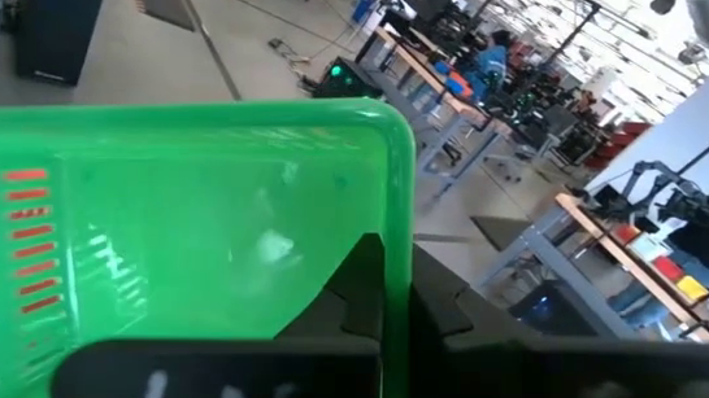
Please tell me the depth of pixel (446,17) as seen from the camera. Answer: ~3.52 m.
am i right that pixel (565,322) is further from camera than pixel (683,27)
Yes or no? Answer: No.
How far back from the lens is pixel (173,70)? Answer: ~2.68 m.
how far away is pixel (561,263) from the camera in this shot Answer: ~2.53 m.
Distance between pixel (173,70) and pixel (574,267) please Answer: ~2.81 m.
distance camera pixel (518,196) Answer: ~4.72 m.
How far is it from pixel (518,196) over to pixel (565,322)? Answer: ~2.60 m.
